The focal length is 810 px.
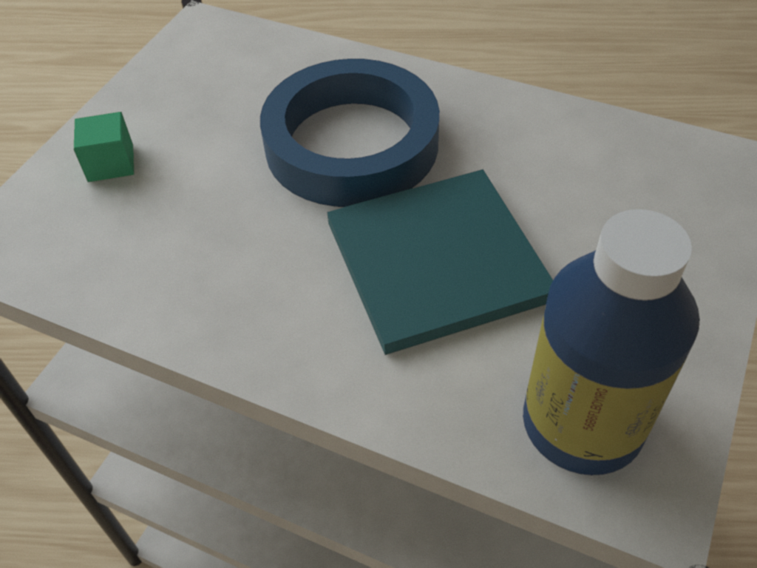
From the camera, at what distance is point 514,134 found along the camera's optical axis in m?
0.492

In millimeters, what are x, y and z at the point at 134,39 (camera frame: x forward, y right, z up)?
(1325, -400, 401)

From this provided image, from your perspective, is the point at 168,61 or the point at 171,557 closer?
the point at 168,61

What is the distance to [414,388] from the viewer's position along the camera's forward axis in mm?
383

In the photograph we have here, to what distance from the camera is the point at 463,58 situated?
1268mm

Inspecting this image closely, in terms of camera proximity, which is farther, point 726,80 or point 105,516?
point 726,80

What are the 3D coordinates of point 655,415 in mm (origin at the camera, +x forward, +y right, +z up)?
(325, 111, -53)

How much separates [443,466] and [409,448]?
0.017 m

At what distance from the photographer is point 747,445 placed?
84.6cm

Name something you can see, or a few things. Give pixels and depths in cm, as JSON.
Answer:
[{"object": "tile", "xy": [438, 260], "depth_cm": 41.9}, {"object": "block", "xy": [103, 146], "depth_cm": 45.8}]

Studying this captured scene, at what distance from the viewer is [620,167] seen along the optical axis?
47.1 cm

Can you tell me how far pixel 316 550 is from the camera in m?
0.627

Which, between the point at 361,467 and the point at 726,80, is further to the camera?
the point at 726,80

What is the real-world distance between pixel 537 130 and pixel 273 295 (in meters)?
0.196

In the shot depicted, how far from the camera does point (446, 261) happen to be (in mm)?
419

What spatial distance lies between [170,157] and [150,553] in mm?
451

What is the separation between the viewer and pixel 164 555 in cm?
77.3

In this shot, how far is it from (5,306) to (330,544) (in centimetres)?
23.3
